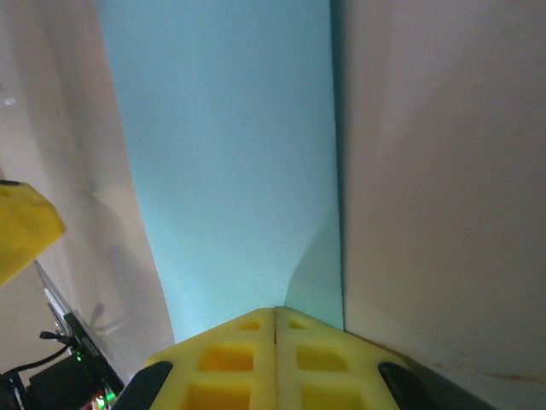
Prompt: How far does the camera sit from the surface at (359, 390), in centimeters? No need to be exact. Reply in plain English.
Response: In this image, the depth of the surface at (359, 390) is roughly 6 centimeters.

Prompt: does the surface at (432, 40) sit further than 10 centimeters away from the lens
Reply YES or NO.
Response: NO

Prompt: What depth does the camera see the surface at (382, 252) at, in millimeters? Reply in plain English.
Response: The surface at (382, 252) appears at a camera distance of 62 millimeters.

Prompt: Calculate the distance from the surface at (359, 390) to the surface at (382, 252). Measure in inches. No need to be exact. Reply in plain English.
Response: The real-world distance between the surface at (359, 390) and the surface at (382, 252) is approximately 1 inch.

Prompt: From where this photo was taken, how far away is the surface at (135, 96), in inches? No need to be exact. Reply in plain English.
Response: From the viewpoint of this photo, the surface at (135, 96) is 4 inches away.

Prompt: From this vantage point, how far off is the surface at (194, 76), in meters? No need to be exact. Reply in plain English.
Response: The surface at (194, 76) appears at a camera distance of 0.08 meters.

